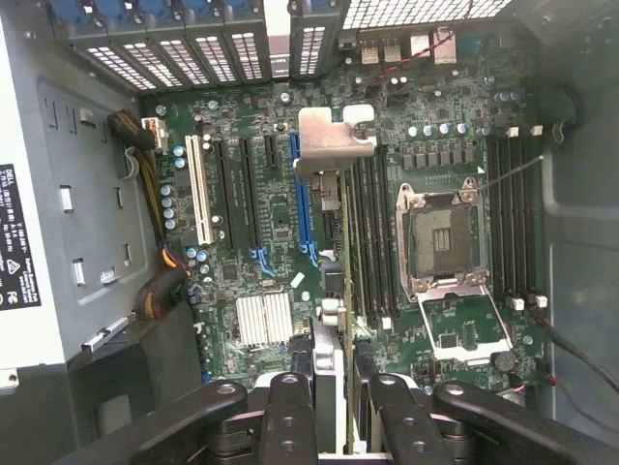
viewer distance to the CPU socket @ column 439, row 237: 32 centimeters.
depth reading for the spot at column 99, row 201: 23 centimeters.
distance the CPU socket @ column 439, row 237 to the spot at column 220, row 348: 21 centimeters.
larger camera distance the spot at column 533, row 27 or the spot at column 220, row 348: The spot at column 220, row 348.
